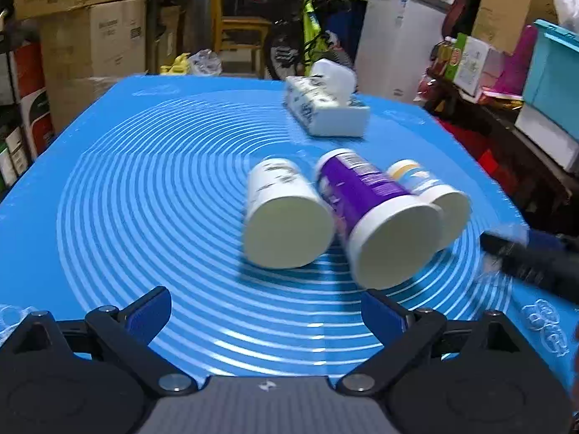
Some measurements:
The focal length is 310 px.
the white paper cup at column 289, row 227 width, estimated - 6.1 cm
the white paper cup at column 289, row 227 long side - 8.8 cm
nearer the camera, the white paper cup at column 289, row 227 or the white tissue box at column 310, row 104 - the white paper cup
